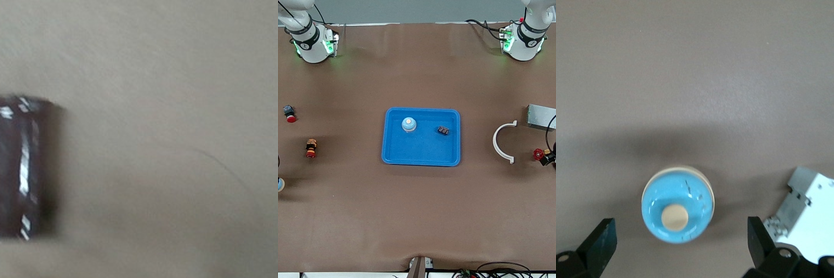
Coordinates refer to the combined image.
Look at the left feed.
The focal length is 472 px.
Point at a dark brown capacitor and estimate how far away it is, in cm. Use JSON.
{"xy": [16, 166], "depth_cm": 20.5}
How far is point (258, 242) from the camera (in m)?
0.206
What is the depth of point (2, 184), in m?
0.205
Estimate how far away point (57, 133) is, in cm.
22.3
